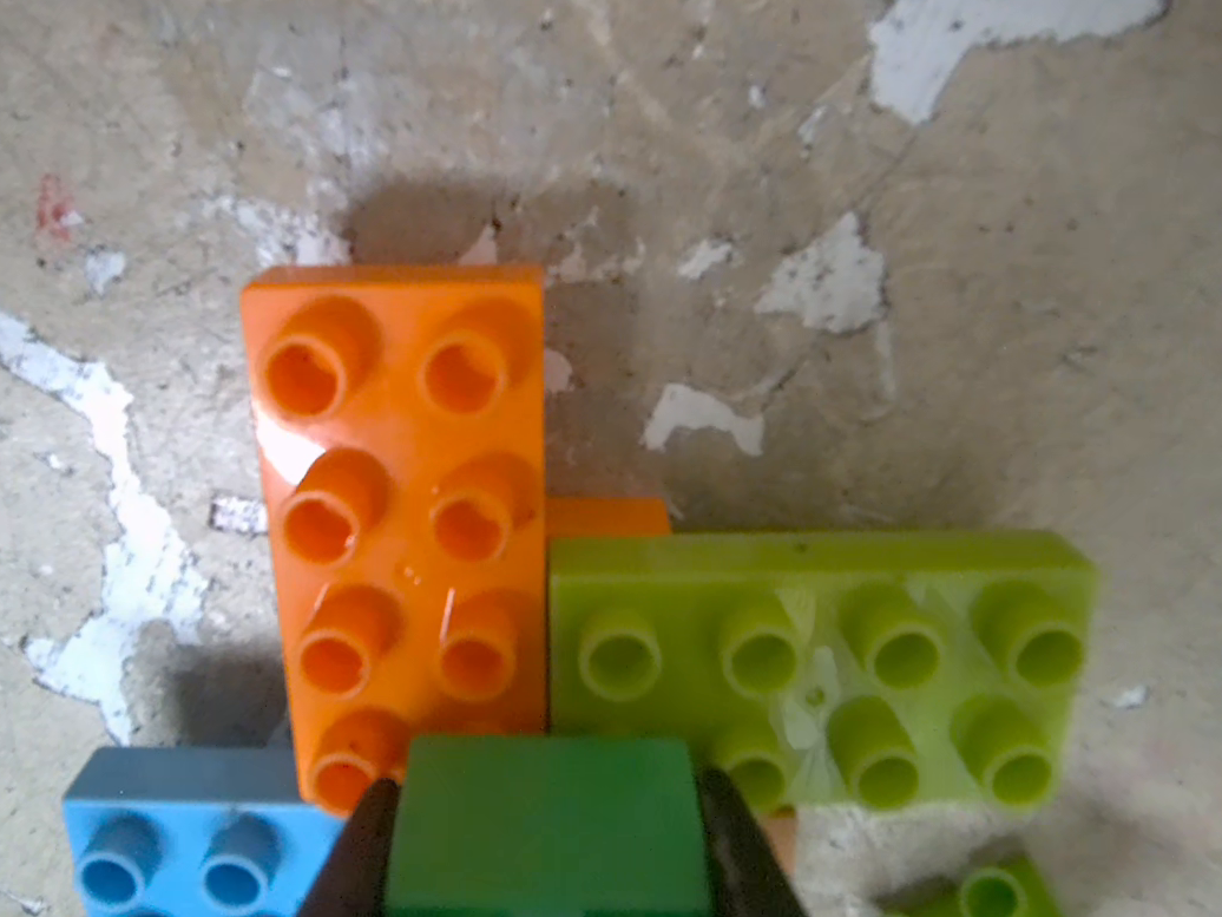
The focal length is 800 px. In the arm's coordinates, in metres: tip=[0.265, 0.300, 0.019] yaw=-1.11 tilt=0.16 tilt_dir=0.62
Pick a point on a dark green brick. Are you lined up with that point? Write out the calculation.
Dark green brick: pixel (549, 889)
Going straight down, the gripper lands at: (541, 822)
Offset right in the image ~ 0.002 m
Offset up in the image ~ 0.008 m (measured parallel to the ground, though from here the point appears below the landing spot)
Image right, in the arm's axes = (cos(yaw), sin(yaw)) = (cos(-1.11), sin(-1.11)) = (0.445, -0.896)
Image up, in the arm's axes = (-sin(yaw), cos(yaw)) = (0.896, 0.445)
Move = offset right * image right + offset up * image up = 0.002 * (0.445, -0.896) + 0.008 * (0.896, 0.445) = (0.008, 0.002) m
New position = tip + move = (0.265, 0.300) + (0.008, 0.002) = (0.273, 0.302) m
Length of the move = sqrt(0.008**2 + 0.002**2) = 0.008 m
Lined up (within 0.02 m)? 0.008 < 0.02, so yes
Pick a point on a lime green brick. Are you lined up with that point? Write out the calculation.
Lime green brick: pixel (820, 656)
Going straight down, the gripper lands at: (541, 822)
Offset right in the image ~ 0.033 m
Offset up in the image ~ 0.019 m
Image right, in the arm's axes = (cos(yaw), sin(yaw)) = (cos(-1.11), sin(-1.11)) = (0.445, -0.896)
Image up, in the arm's axes = (-sin(yaw), cos(yaw)) = (0.896, 0.445)
Move = offset right * image right + offset up * image up = 0.033 * (0.445, -0.896) + 0.019 * (0.896, 0.445) = (0.032, -0.021) m
New position = tip + move = (0.265, 0.300) + (0.032, -0.021) = (0.297, 0.279) m
Length of the move = sqrt(0.032**2 + (-0.021)**2) = 0.038 m
Lined up (within 0.02 m)? 0.038 >= 0.02, so no
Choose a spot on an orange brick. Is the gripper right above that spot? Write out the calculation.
Orange brick: pixel (407, 523)
Going straight down, the gripper lands at: (541, 822)
Offset right in the image ~ -0.015 m
Offset up in the image ~ 0.035 m
Image right, in the arm's axes = (cos(yaw), sin(yaw)) = (cos(-1.11), sin(-1.11)) = (0.445, -0.896)
Image up, in the arm's axes = (-sin(yaw), cos(yaw)) = (0.896, 0.445)
Move = offset right * image right + offset up * image up = -0.015 * (0.445, -0.896) + 0.035 * (0.896, 0.445) = (0.025, 0.029) m
New position = tip + move = (0.265, 0.300) + (0.025, 0.029) = (0.290, 0.329) m
Length of the move = sqrt(0.025**2 + 0.029**2) = 0.038 m
Lined up (within 0.02 m)? 0.038 >= 0.02, so no
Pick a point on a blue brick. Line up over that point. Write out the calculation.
Blue brick: pixel (183, 877)
Going straight down, the gripper lands at: (541, 822)
Offset right in the image ~ -0.048 m
Offset up in the image ~ -0.015 m
Image right, in the arm's axes = (cos(yaw), sin(yaw)) = (cos(-1.11), sin(-1.11)) = (0.445, -0.896)
Image up, in the arm's axes = (-sin(yaw), cos(yaw)) = (0.896, 0.445)
Move = offset right * image right + offset up * image up = -0.048 * (0.445, -0.896) + (-0.015) * (0.896, 0.445) = (-0.035, 0.036) m
New position = tip + move = (0.265, 0.300) + (-0.035, 0.036) = (0.230, 0.336) m
Length of the move = sqrt((-0.035)**2 + 0.036**2) = 0.050 m
Already lined up (within 0.02 m)? 0.050 >= 0.02, so no
